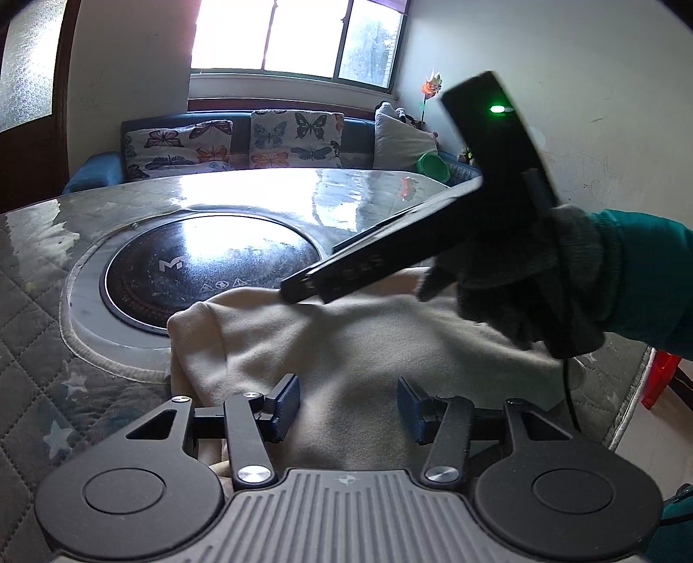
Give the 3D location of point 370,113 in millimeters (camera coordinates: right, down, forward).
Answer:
(206, -1803, 2660)

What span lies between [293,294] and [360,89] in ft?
10.268

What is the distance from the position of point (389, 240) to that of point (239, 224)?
0.283 metres

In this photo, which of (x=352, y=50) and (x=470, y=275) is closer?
(x=470, y=275)

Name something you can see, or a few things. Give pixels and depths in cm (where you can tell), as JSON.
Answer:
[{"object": "cream garment", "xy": [346, 346], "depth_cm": 19.7}, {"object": "grey glove", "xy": [532, 277], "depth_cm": 17.2}, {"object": "teal sleeve", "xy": [650, 277]}, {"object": "bright window", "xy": [299, 37]}]

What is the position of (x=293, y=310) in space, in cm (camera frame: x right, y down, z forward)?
(-3.7, 0.4, 21.4)

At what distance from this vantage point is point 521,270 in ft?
0.537

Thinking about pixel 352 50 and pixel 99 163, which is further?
pixel 352 50

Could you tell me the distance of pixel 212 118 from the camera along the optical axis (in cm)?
151.4

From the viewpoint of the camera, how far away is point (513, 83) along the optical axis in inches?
70.55

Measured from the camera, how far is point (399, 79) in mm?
2712

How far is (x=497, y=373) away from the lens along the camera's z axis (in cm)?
19.3

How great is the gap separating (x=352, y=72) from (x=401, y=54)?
1.993 feet

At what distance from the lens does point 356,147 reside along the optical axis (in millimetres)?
2110

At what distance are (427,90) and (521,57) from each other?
86.9 centimetres

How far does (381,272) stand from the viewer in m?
0.163

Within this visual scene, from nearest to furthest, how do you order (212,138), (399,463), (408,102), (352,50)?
(399,463) → (212,138) → (352,50) → (408,102)

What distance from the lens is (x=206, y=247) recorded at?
32.6 cm
